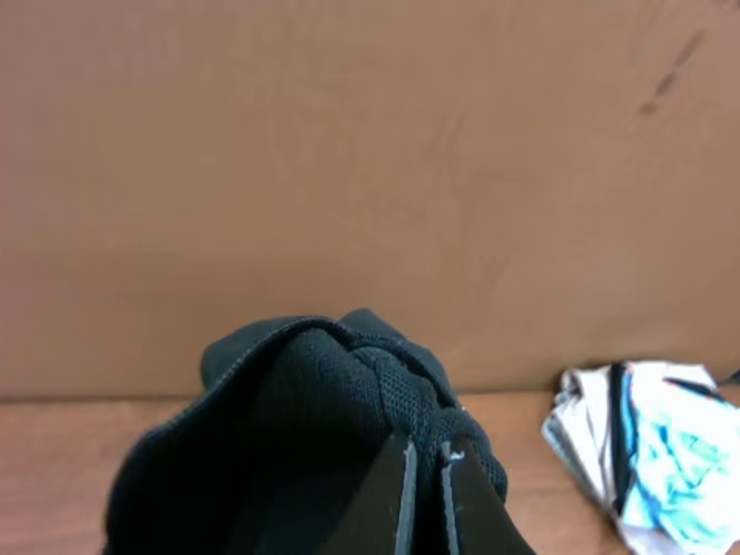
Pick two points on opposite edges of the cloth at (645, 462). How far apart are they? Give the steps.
Physical span ≈ 23.0 cm
Opposite edges: (596, 500), (724, 401)
Apparent span = √((724 − 596)² + (500 − 401)²) = 162 px
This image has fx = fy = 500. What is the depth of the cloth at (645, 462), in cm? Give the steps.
Distance = focal length × physical span / apparent span = 500 × 23.0 / 162 = 71.0 cm
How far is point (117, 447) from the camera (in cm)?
61.0
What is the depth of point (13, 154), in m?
0.37
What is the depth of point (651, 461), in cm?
64.6
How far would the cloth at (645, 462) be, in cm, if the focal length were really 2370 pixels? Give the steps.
Distance = focal length × physical span / apparent span = 2370 × 23.0 / 162 = 336.5 cm
